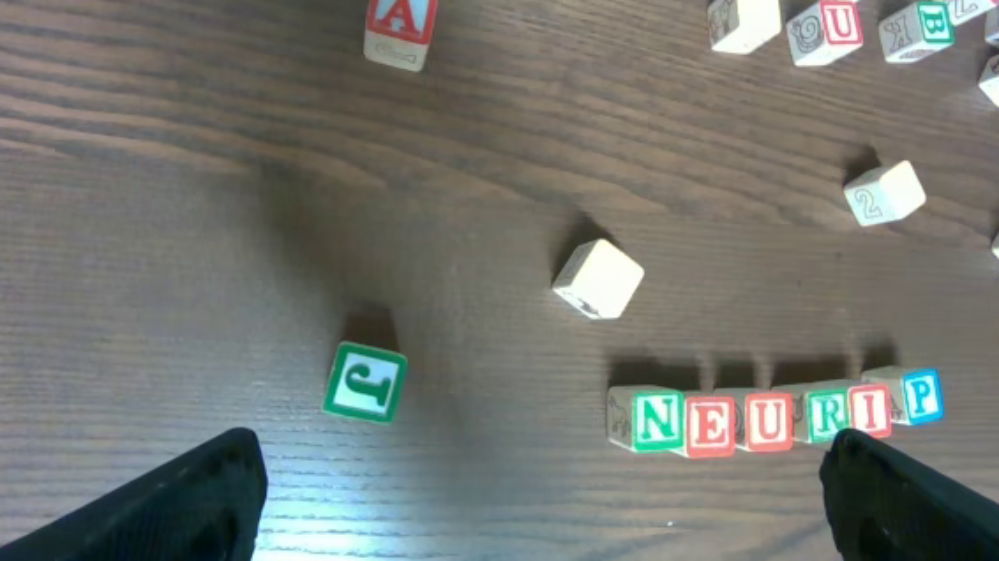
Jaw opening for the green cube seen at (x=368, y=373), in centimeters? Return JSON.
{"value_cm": 2.9}
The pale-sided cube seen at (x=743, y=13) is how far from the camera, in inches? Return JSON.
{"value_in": 13.1}
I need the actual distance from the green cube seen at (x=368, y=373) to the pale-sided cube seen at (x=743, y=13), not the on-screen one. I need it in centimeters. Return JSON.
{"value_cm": 28.7}
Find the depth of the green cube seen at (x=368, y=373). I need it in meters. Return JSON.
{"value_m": 0.248}
